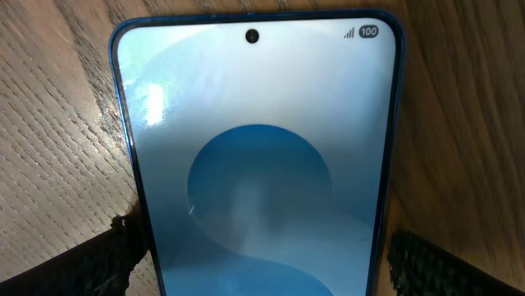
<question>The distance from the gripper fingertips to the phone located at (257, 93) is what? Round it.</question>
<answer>It measures 2 inches.</answer>
